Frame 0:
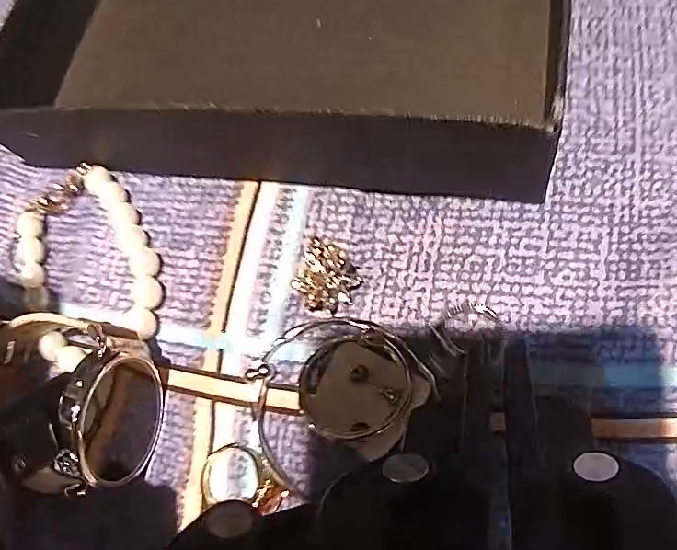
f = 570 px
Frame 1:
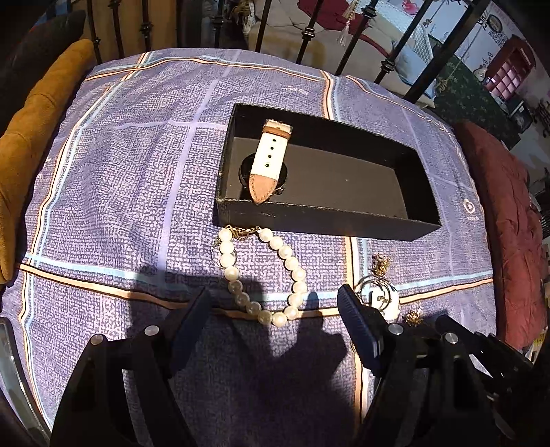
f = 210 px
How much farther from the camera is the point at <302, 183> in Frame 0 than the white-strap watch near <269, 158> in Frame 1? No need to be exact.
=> 4 cm
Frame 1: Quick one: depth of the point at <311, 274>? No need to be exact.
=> 16 cm
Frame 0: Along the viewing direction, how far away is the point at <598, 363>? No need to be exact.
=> 12 cm
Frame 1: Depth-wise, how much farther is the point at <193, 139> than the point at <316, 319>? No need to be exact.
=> 3 cm
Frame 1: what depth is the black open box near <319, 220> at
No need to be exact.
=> 14 cm
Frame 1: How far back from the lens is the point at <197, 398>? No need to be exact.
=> 10 cm
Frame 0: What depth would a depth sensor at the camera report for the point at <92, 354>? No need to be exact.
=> 14 cm
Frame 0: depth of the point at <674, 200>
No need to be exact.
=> 13 cm
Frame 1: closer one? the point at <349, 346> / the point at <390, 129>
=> the point at <349, 346>
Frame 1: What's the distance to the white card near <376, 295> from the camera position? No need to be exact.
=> 16 cm
